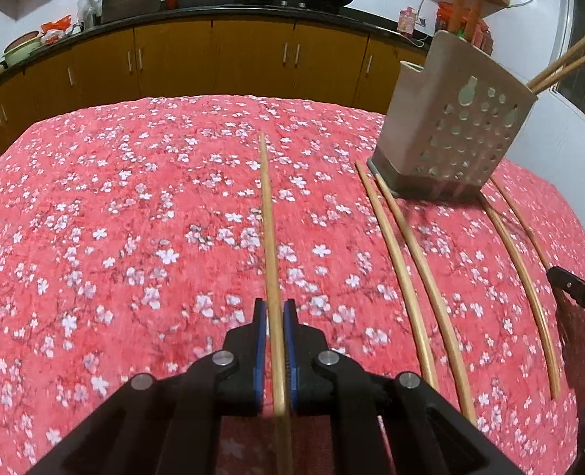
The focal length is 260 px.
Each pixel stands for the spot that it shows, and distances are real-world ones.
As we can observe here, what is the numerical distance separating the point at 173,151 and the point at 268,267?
5.83 inches

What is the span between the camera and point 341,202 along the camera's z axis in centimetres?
19.6

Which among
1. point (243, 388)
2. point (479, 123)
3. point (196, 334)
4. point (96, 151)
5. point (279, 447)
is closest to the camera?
point (243, 388)

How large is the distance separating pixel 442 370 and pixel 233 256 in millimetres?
141

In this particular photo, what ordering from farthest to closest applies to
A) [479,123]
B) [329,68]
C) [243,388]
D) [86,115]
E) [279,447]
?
[329,68]
[86,115]
[479,123]
[279,447]
[243,388]

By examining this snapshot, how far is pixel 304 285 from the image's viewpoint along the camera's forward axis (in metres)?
0.14

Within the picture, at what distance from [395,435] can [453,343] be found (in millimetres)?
101

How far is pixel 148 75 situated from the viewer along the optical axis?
97.1 cm

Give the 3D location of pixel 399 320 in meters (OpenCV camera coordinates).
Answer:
(0.062, 0.047, 0.138)

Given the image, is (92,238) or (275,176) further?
(275,176)

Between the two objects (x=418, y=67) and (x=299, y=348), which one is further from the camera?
(x=418, y=67)

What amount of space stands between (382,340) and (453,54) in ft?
0.59

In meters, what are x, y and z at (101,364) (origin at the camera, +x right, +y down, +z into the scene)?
(-0.093, 0.063, 0.092)

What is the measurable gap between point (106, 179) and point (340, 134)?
236mm

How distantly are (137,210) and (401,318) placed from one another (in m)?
0.18

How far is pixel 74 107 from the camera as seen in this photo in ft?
3.08

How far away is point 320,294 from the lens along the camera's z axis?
0.14 meters

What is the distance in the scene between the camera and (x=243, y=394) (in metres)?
0.06

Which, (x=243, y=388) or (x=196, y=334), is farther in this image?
(x=196, y=334)

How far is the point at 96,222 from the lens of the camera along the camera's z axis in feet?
0.48

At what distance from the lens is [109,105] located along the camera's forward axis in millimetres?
270

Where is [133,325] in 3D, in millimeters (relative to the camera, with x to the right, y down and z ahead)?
(-80, 44, 110)

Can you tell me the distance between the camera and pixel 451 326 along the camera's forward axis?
131 mm
